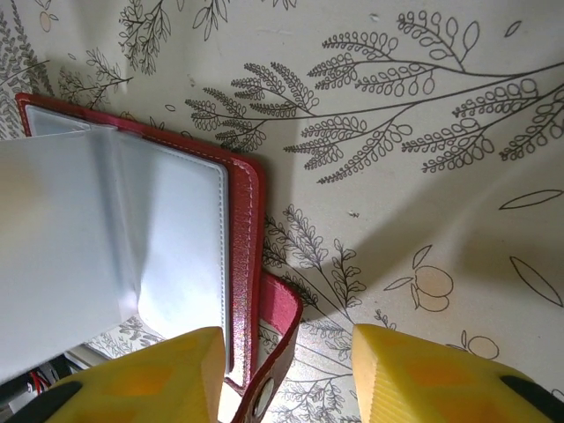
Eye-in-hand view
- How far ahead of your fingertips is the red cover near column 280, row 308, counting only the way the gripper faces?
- Ignoring sideways offset, the red cover near column 280, row 308 is ahead of the fingertips along the approach axis by 1.0 in.
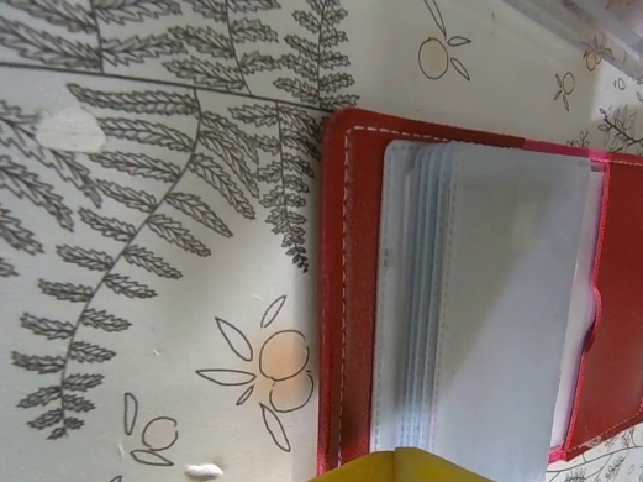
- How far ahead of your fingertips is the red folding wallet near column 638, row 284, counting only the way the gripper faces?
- Ignoring sideways offset, the red folding wallet near column 638, row 284 is ahead of the fingertips along the approach axis by 3.4 in.
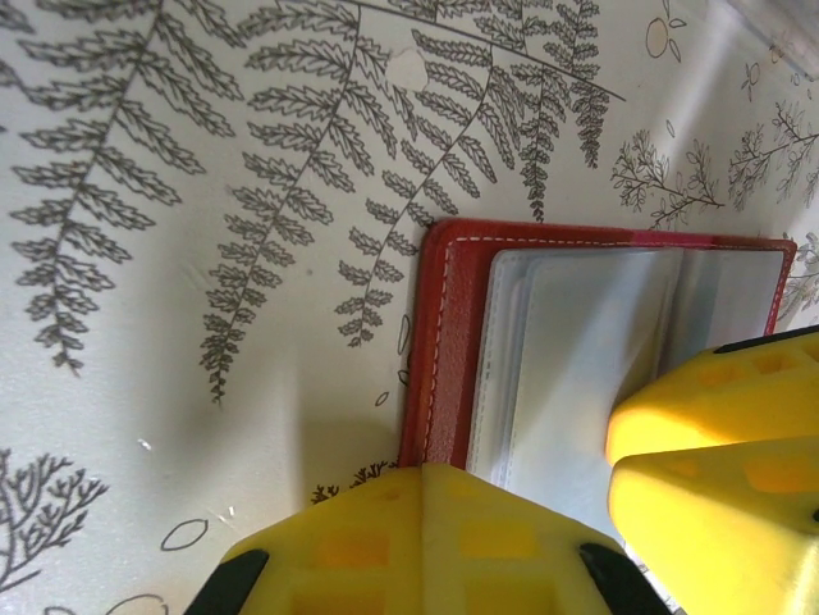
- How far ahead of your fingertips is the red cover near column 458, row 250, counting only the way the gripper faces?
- Ignoring sideways offset, the red cover near column 458, row 250 is ahead of the fingertips along the approach axis by 0.5 in.
